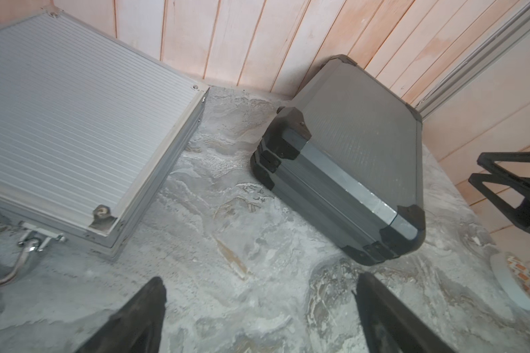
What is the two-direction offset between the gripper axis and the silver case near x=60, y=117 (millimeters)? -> 177mm to the left / 27mm up
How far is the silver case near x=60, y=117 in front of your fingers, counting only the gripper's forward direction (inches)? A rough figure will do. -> 5in
